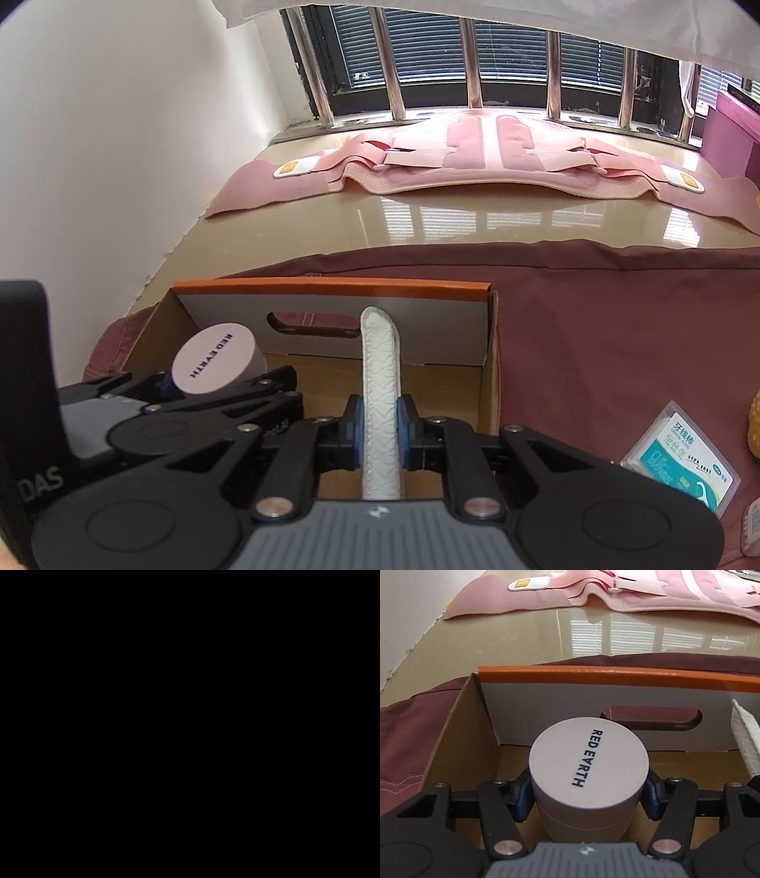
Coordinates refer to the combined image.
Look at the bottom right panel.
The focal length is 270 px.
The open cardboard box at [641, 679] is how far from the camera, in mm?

148

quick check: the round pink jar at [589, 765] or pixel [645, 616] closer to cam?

round pink jar at [589, 765]

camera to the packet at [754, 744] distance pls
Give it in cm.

12.2

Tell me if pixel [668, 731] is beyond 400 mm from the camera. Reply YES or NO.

NO

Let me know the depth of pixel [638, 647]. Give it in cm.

29.3

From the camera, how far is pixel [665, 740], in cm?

18.8

